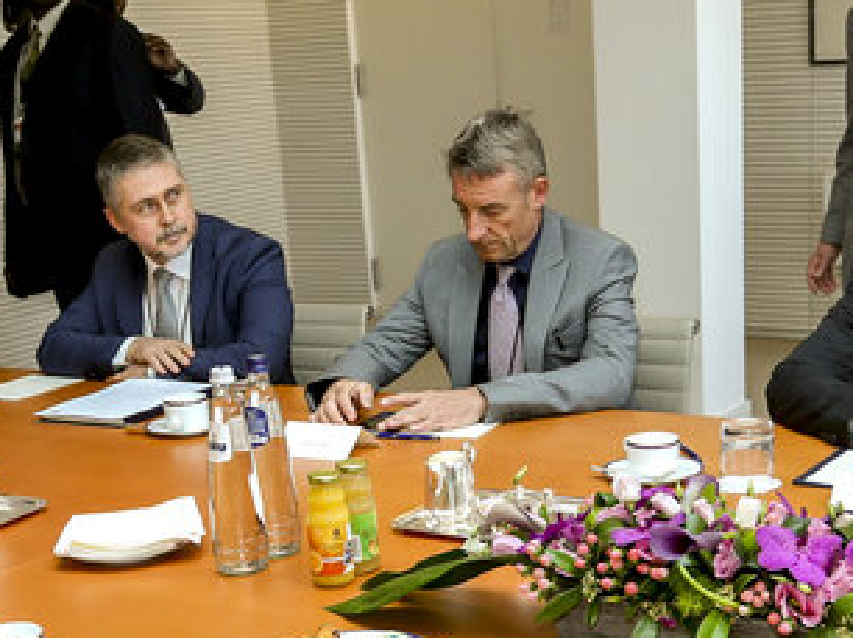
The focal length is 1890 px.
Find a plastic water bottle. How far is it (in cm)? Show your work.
Location: (232, 480)
Edge pixels: (221, 366), (241, 572)
Size in pixels = √((241 − 221)² + (572 − 366)²) = 207 px
True size ≈ 22.7 cm
Distance from the camera = focal length × true size ÷ size in pixels = 1890 × 22.7 ÷ 207 = 207.3 cm
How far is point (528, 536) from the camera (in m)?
1.794
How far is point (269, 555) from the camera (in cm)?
214.8
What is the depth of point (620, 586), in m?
1.715
